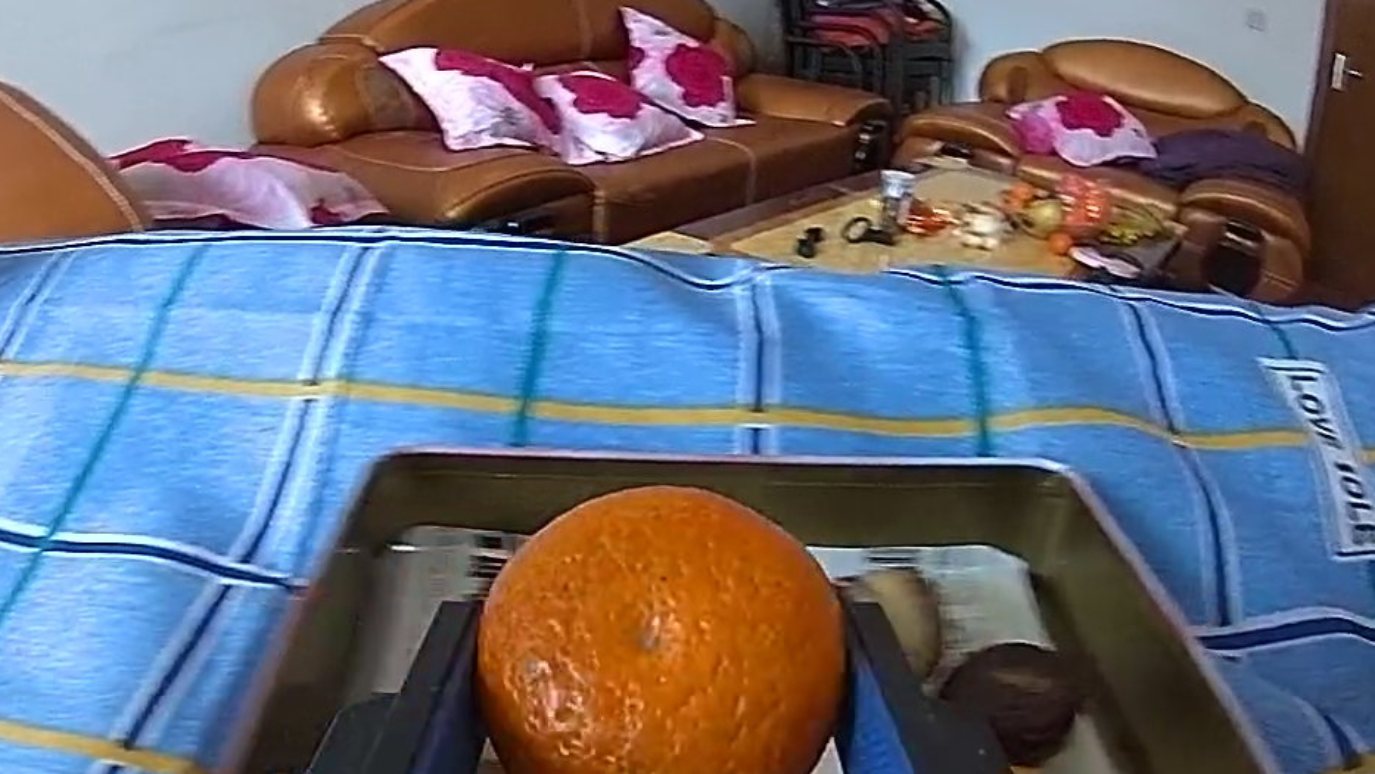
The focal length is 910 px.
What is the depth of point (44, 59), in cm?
176.4
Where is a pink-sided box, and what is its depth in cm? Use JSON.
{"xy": [1162, 749], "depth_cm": 17.7}
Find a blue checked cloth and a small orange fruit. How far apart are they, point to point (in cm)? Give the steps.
Blue checked cloth: pixel (123, 443), depth ≈ 28.4 cm
Small orange fruit: pixel (662, 649), depth ≈ 9.7 cm
Gap across the image ≈ 19.1 cm
Depth gap = 28.4 - 9.7 = 18.7 cm
Distance = √(gap across the image² + depth gap²) = √(19.1² + 18.7²) = 26.7 cm
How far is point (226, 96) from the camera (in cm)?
222.6
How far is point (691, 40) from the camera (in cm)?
301.2
